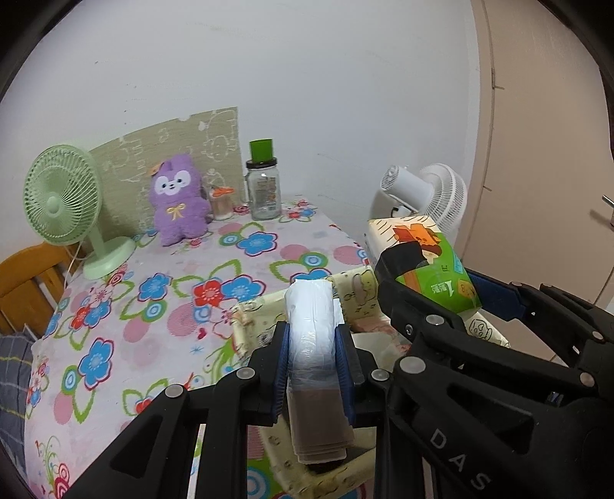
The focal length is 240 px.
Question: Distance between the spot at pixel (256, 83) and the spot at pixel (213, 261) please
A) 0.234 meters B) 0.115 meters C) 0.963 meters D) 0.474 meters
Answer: D)

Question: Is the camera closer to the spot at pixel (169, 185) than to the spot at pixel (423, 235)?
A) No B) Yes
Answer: A)

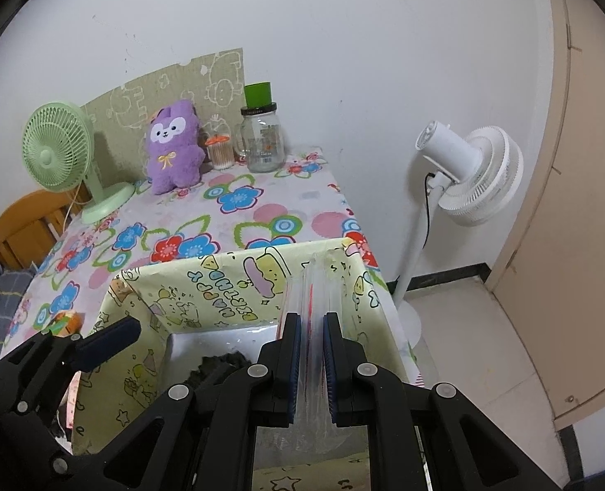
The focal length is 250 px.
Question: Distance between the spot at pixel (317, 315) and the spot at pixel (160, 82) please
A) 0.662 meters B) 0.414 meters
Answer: A)

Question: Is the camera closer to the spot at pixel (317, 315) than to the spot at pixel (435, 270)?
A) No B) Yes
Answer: B)

